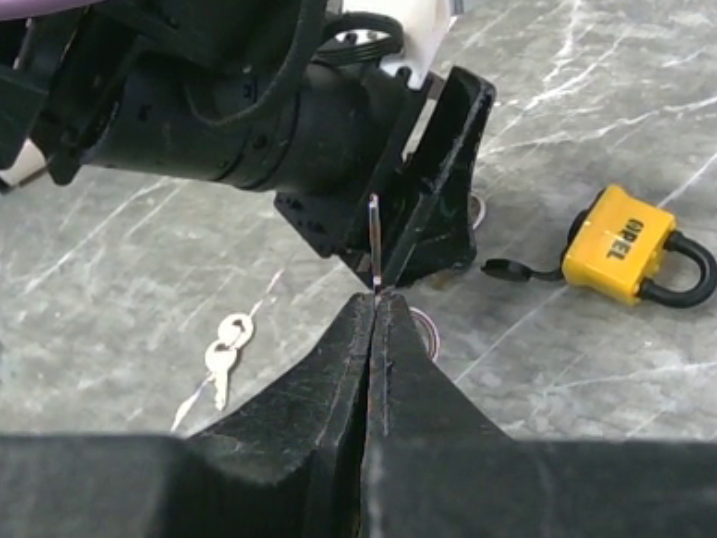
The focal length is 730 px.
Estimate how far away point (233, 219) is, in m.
0.478
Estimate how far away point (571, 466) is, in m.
0.033
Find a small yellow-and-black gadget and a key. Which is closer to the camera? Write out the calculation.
Small yellow-and-black gadget: at (618, 243), depth ≈ 33.1 cm
Key: at (218, 357), depth ≈ 41.4 cm
Depths: 33.1 < 41.4
Answer: small yellow-and-black gadget
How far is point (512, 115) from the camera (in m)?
0.435
